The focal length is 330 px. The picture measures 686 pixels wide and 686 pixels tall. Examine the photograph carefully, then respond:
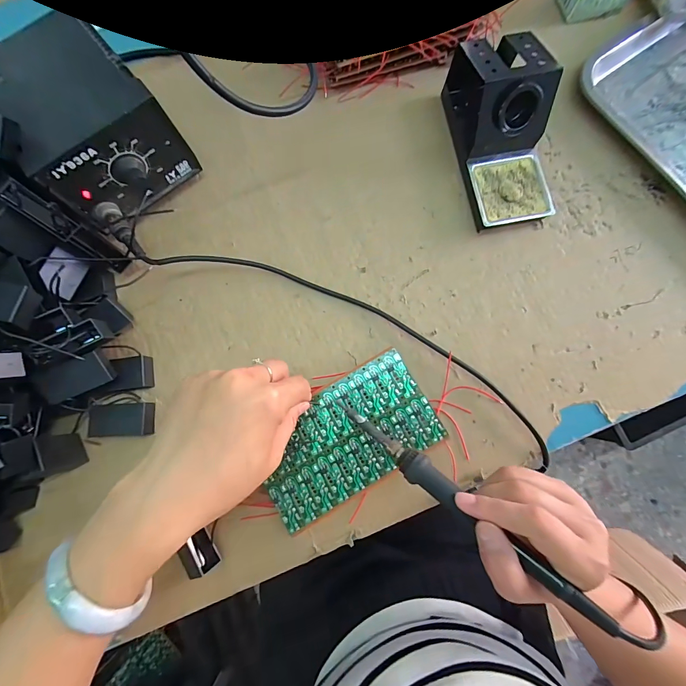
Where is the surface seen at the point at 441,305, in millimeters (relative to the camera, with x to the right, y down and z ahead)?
(95, -37, 324)

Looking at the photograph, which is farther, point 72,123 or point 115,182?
point 115,182

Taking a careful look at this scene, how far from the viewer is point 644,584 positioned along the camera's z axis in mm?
705

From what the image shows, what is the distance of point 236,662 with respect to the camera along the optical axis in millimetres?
685

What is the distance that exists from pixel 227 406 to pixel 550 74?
36.8cm

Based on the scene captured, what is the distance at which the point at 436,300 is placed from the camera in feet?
1.067

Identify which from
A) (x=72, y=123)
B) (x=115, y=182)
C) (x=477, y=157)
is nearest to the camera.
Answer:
(x=72, y=123)

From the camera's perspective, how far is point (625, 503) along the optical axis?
99.7cm

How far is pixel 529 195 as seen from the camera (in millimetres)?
323

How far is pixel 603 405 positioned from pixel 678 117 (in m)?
0.313

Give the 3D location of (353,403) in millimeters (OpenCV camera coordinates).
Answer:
(10, 54, 298)

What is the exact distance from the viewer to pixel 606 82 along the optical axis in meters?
0.359

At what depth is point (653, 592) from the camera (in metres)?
0.689

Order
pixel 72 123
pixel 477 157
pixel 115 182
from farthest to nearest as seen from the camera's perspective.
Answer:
pixel 477 157, pixel 115 182, pixel 72 123

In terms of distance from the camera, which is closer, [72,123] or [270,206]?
[72,123]

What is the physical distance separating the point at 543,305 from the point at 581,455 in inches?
36.85

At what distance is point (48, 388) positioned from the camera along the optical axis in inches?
10.53

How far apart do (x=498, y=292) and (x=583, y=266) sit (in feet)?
0.285

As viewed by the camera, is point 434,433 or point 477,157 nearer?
point 434,433

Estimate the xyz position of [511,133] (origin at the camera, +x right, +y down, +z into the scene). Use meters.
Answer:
(0.153, -0.190, 0.302)

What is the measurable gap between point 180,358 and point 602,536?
0.347 metres

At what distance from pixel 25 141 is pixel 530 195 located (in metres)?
0.427

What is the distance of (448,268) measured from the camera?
329 millimetres
